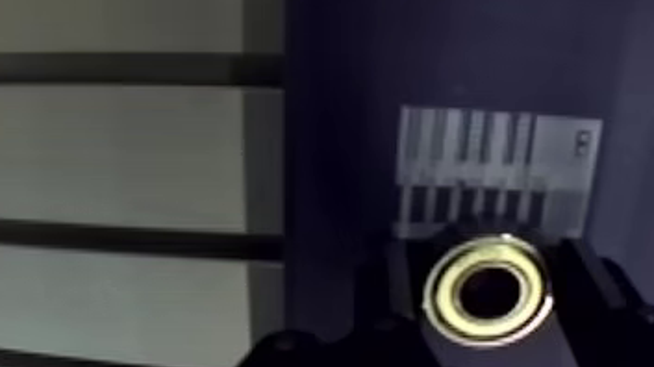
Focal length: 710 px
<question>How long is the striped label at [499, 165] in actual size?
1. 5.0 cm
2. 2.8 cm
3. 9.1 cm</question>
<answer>1. 5.0 cm</answer>
